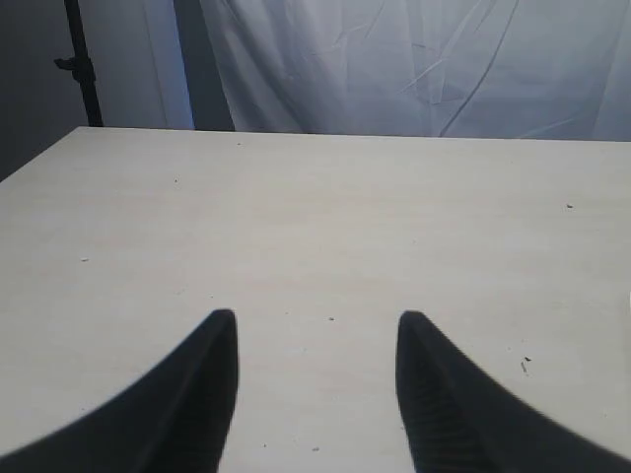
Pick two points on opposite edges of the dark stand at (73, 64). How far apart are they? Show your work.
Real span ≈ 4.6 cm
Endpoints: (60, 68), (90, 61)
Span in pixels = sqrt((90 - 60)^2 + (68 - 61)^2) = 31 px
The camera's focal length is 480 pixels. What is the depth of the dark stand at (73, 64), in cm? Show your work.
Distance = focal length * real span / span in pixels = 480 * 4.6 / 31 = 71.2 cm
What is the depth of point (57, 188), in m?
0.564
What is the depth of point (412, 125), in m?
0.839
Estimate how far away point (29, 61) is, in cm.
97.1
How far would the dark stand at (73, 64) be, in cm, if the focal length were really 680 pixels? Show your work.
Distance = focal length * real span / span in pixels = 680 * 4.6 / 31 = 100.9 cm
